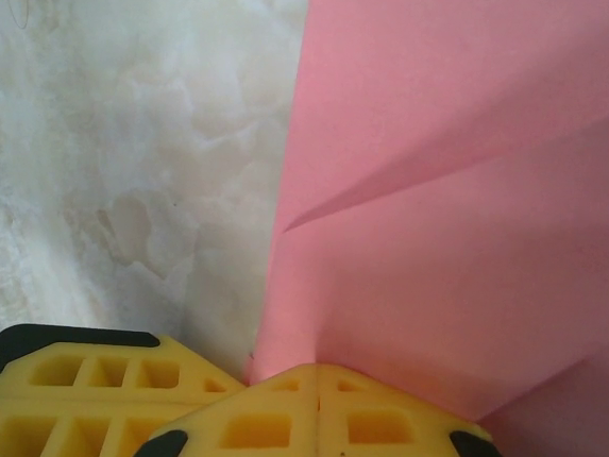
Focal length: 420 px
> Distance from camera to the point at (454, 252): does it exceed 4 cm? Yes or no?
Yes
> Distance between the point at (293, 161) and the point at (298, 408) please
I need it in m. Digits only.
0.046
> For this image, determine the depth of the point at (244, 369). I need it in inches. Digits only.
4.5
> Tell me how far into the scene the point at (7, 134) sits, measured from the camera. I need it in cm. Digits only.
20.5
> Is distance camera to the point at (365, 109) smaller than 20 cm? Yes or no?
Yes
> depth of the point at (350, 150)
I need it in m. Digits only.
0.074
